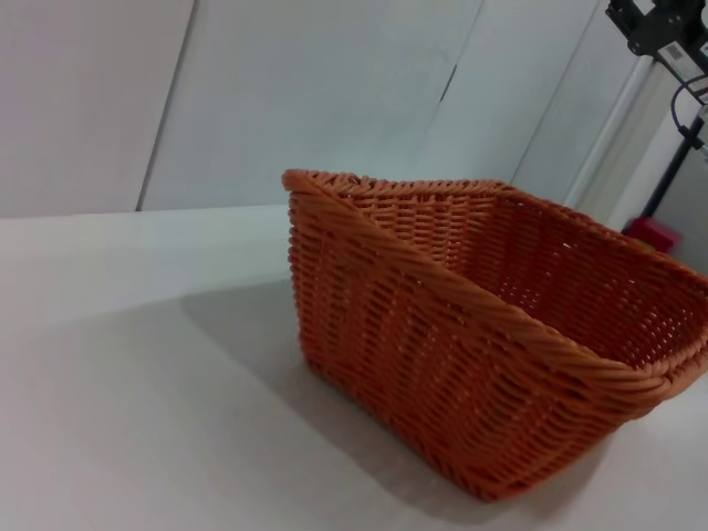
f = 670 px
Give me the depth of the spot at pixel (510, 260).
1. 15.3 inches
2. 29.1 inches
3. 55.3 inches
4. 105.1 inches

2.

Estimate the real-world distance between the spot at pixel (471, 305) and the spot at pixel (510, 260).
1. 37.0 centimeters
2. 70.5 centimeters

1.

